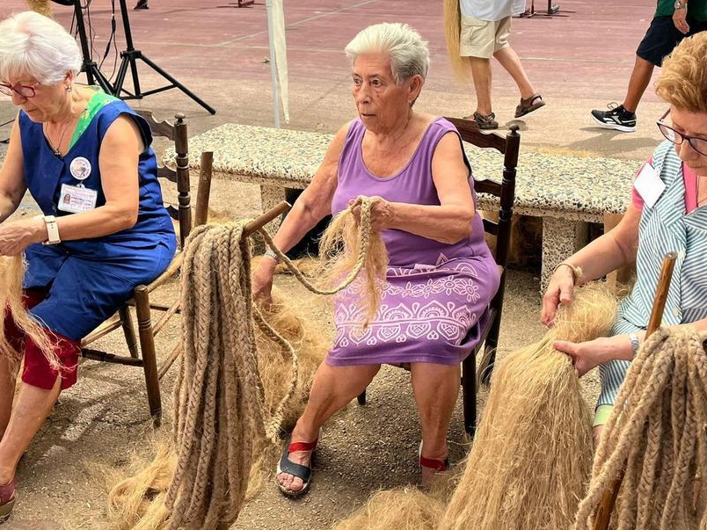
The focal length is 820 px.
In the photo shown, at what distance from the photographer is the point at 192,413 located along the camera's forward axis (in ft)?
5.89

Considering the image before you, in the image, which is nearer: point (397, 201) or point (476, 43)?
point (397, 201)

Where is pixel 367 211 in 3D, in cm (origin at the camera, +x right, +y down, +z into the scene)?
(3, -13, 203)

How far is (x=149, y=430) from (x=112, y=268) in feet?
1.98

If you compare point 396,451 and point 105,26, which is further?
point 105,26

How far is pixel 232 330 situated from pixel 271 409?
125 centimetres

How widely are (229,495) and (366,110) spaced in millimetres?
1141

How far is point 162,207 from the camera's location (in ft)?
9.66

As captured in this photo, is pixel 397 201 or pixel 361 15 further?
pixel 361 15

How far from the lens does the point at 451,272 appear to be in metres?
2.50

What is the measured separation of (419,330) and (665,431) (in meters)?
1.06

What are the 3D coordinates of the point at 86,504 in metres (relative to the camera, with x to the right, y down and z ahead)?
(-0.80, 0.72, 2.59)

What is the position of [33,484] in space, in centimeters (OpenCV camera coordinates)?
(-99, 68, 268)

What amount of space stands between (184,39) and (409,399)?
8145mm

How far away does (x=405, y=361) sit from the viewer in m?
2.36

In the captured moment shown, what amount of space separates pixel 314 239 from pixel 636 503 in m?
2.73

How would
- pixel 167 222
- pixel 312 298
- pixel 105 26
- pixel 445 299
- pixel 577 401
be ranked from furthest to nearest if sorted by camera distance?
pixel 105 26 > pixel 312 298 > pixel 167 222 > pixel 445 299 > pixel 577 401

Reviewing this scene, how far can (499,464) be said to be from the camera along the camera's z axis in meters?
1.77

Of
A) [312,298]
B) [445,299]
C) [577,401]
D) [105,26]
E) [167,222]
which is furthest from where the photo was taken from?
[105,26]

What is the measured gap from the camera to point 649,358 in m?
1.31

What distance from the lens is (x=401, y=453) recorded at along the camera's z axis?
9.06ft

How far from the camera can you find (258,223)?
170 centimetres

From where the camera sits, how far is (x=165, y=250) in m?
2.88
